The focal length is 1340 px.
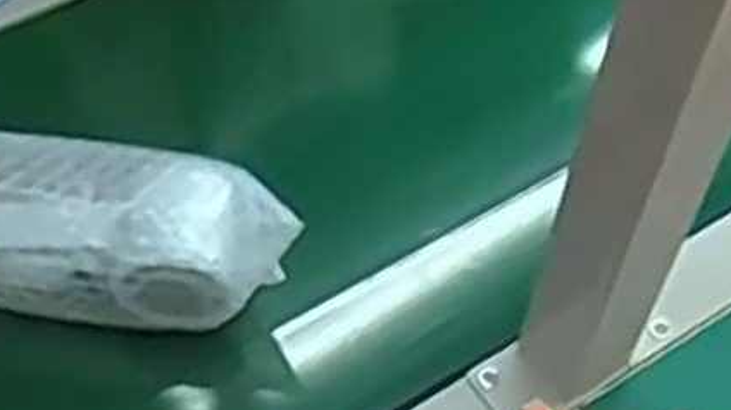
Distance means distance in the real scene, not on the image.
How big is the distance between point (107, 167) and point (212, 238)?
60 mm

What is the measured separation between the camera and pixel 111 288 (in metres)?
0.602

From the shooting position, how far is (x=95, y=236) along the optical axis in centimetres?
57.8

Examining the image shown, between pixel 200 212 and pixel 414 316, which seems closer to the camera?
pixel 200 212

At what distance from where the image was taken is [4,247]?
1.936 feet

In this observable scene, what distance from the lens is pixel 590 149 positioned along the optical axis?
1.640 ft

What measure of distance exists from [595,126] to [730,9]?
9.3 cm

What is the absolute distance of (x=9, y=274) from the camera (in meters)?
0.603

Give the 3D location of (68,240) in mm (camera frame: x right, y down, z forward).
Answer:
(-128, 15, 576)

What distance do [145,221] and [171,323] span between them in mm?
59

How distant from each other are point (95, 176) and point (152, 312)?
0.227 ft

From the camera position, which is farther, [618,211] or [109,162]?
[109,162]

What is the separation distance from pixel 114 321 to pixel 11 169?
0.295 feet

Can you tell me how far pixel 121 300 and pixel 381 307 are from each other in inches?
5.41

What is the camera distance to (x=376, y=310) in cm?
67.8

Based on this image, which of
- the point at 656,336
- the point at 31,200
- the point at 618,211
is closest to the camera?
the point at 618,211

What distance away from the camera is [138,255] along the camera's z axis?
0.588 metres

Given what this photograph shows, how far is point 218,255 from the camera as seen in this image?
589 mm

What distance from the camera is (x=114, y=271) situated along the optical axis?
0.594m

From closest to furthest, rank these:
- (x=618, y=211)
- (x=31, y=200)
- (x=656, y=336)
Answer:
(x=618, y=211) < (x=31, y=200) < (x=656, y=336)

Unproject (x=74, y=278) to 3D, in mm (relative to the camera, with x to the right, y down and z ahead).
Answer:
(-130, 33, 599)

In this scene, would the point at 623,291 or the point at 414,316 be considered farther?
the point at 414,316

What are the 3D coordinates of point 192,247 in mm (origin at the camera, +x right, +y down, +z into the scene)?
(-76, 18, 585)
